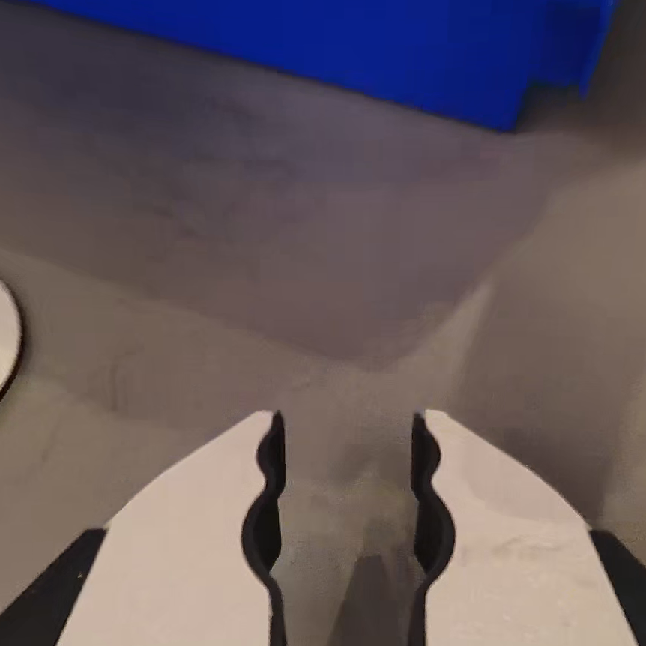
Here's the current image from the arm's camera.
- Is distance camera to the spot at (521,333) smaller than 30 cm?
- yep
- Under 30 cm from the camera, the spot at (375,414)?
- yep
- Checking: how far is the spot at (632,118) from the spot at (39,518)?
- About 22 cm.
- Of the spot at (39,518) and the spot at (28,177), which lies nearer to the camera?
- The spot at (39,518) is closer.
